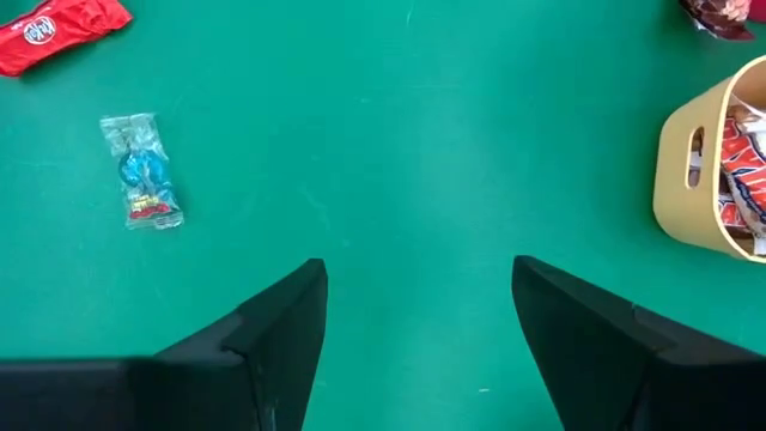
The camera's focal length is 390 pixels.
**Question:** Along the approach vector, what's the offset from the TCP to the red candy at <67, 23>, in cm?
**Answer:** Around 17 centimetres

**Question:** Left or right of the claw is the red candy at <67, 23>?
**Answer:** Left

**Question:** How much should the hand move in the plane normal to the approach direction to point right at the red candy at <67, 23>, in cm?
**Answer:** 20 centimetres left and 8 centimetres up

